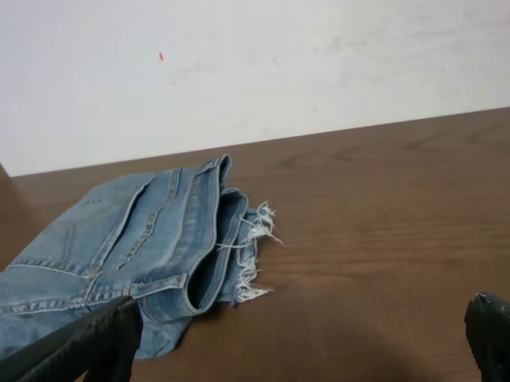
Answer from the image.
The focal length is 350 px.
end effector approach distance the jeans at (132, 255): 18.4 cm
end effector lateral offset to the jeans at (132, 255): Left: 15.6 cm
